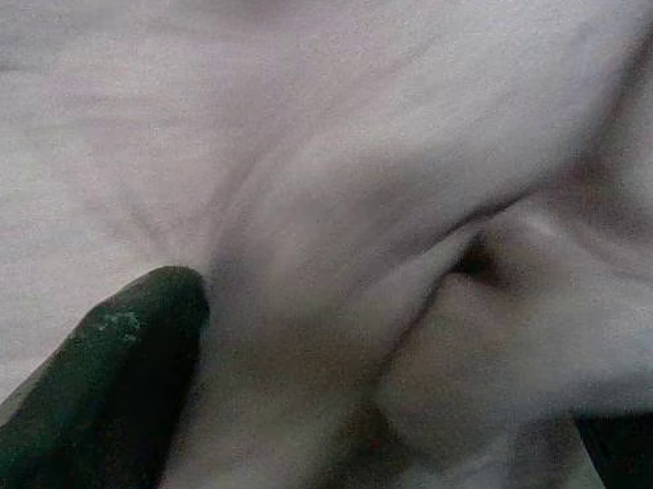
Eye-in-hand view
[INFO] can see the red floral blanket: N
